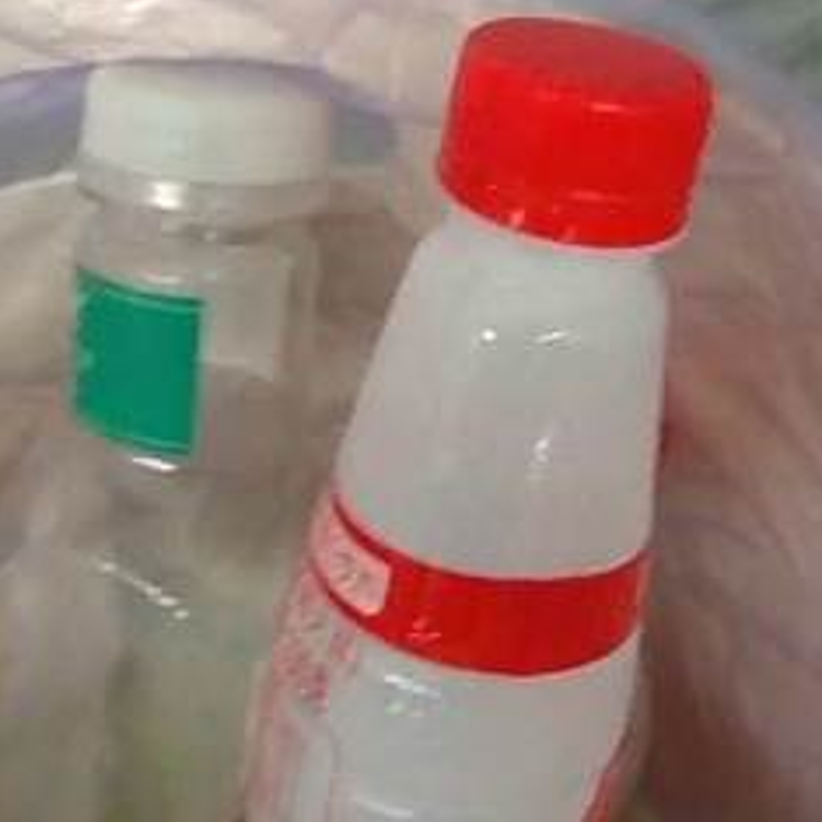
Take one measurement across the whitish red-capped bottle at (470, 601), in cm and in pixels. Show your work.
Physical size ≈ 4.2 cm
Edge pixels: (307, 566), (635, 638)
Size in pixels = √((635 − 307)² + (638 − 566)²) = 336 px
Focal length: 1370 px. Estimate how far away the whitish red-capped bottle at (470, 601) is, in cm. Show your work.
Distance = focal length × physical size ÷ size in pixels = 1370 × 4.2 ÷ 336 = 17.1 cm
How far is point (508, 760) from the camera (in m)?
0.170
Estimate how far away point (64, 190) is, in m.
0.258
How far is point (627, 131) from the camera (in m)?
0.142
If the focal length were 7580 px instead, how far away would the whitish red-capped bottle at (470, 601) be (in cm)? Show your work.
Distance = focal length × physical size ÷ size in pixels = 7580 × 4.2 ÷ 336 = 94.8 cm
